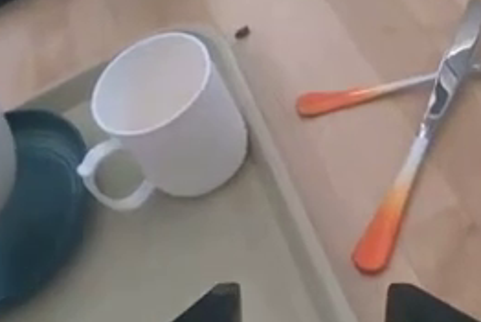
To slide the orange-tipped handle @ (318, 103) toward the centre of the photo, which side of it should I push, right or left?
right
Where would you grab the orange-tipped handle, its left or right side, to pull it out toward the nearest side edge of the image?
right
